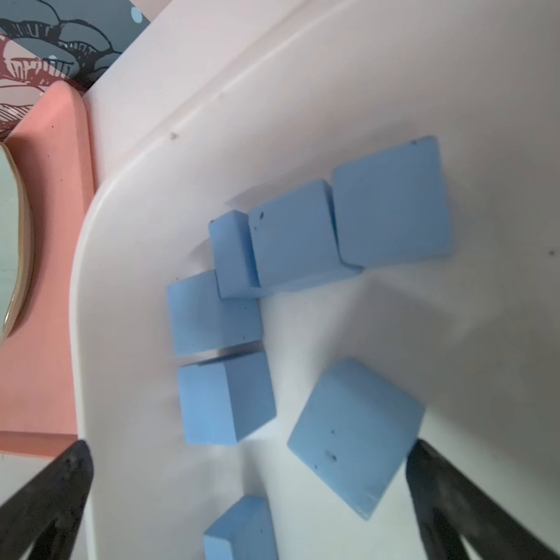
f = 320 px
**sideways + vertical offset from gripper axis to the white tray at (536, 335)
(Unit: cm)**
Go 8.5cm right and 3.1cm up.

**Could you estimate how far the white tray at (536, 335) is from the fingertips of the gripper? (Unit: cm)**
9.2cm from the fingertips.

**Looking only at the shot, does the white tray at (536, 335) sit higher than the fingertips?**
Yes.

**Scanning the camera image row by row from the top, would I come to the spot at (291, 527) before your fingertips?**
No.

